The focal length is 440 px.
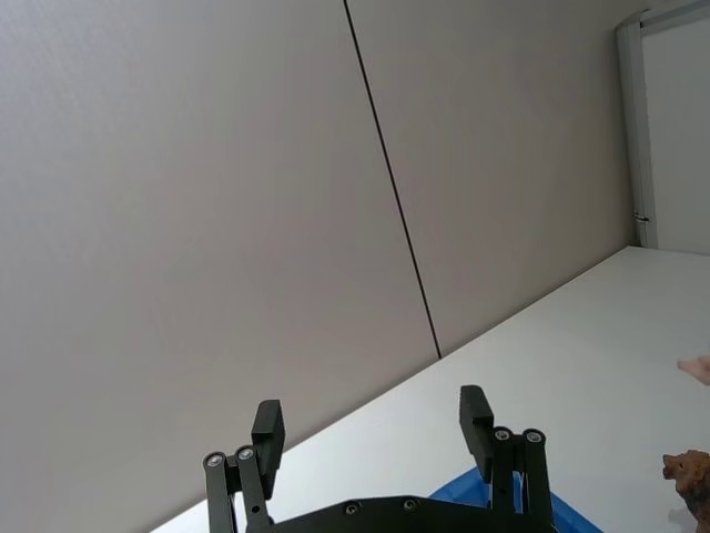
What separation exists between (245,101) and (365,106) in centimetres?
13.8

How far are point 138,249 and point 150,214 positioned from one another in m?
0.035

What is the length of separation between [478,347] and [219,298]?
349mm

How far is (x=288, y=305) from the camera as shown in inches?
19.48

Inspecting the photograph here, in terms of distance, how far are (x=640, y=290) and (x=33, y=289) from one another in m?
0.727

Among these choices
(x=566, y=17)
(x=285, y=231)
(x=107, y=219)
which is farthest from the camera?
(x=566, y=17)

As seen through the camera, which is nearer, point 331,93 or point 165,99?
point 165,99

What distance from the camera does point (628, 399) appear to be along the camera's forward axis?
1.444 ft

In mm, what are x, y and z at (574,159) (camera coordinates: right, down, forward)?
(333, -154, 666)

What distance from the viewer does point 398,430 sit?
0.490 meters

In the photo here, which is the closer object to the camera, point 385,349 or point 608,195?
point 385,349

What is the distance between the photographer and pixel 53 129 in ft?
1.225

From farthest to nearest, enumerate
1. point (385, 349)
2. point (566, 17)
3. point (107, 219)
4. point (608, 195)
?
point (608, 195)
point (566, 17)
point (385, 349)
point (107, 219)

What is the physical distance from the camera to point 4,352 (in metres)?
0.376

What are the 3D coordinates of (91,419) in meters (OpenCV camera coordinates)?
(-0.254, 0.152, 0.415)

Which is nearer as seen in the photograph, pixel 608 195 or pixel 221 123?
pixel 221 123

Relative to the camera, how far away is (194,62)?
1.367 feet

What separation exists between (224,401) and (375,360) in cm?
18.9

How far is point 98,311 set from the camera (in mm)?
407

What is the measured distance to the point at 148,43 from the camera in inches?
15.62

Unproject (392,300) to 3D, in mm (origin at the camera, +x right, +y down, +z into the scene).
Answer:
(45, 51, 557)

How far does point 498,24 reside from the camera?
566 millimetres

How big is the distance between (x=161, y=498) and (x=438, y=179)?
483 mm
